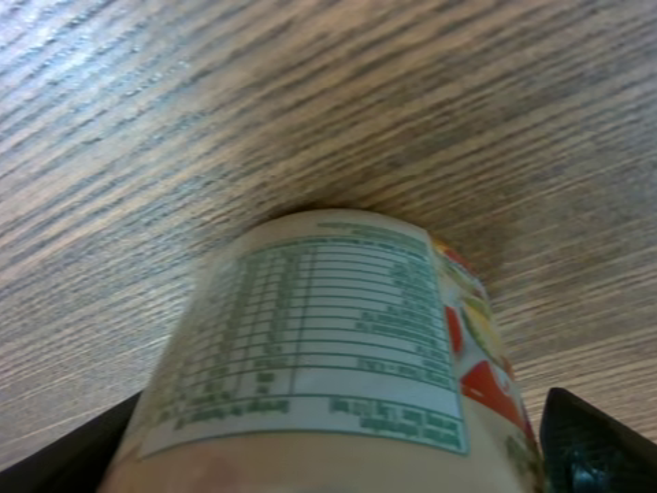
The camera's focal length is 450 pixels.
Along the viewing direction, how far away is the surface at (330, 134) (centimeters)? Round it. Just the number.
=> 8
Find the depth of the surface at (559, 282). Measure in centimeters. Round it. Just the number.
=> 10
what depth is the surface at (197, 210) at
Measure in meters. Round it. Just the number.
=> 0.09
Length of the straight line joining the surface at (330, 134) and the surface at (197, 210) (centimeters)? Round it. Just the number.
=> 3
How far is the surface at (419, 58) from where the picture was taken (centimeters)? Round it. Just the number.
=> 7
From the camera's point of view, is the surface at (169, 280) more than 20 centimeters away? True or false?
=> false
